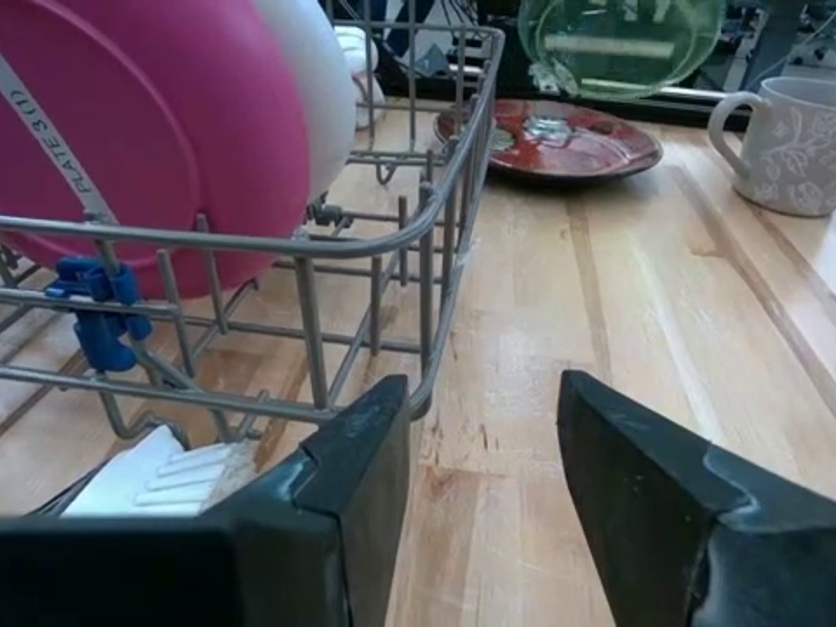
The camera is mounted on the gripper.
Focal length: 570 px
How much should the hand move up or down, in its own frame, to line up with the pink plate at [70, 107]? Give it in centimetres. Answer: up by 5.4 centimetres
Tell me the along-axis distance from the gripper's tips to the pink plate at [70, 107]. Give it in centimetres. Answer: 11.7 centimetres
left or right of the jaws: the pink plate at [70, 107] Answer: left
